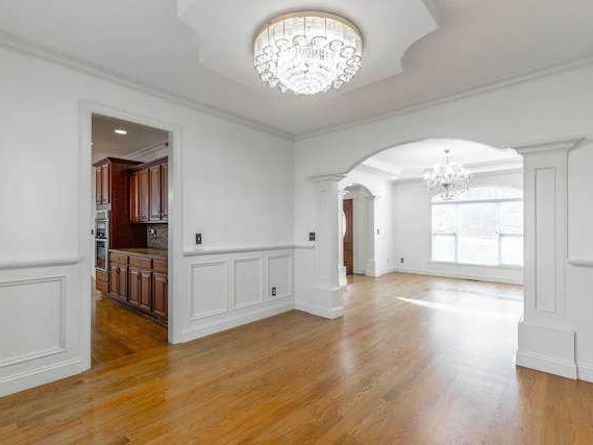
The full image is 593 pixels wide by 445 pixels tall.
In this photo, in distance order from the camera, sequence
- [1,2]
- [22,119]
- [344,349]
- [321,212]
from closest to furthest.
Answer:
[1,2] → [22,119] → [344,349] → [321,212]

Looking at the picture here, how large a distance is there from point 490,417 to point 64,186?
12.5 ft

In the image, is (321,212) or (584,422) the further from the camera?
(321,212)

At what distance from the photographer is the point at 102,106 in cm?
288

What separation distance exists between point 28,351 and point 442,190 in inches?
273

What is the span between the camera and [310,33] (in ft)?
6.31

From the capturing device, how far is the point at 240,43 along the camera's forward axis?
2221 millimetres

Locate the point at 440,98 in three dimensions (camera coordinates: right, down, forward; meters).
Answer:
(1.59, -1.37, 3.38)

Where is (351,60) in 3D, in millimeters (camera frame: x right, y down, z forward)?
(377, -1102, 2082)

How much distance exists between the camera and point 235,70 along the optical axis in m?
2.60

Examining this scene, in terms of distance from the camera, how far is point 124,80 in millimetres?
2986

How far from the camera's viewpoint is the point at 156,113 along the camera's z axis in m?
3.28

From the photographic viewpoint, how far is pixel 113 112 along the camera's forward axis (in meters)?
2.95

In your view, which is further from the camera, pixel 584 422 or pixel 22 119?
pixel 22 119

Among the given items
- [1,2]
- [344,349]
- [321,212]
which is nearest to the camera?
[1,2]

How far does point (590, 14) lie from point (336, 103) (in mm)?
2127

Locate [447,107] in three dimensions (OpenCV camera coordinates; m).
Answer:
(1.68, -1.28, 3.41)

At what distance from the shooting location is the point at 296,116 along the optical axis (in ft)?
13.1

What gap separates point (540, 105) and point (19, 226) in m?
4.66

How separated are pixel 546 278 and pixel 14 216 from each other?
15.1 ft

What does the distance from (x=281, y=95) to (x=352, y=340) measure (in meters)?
2.87

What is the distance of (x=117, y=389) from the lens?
2.45 meters
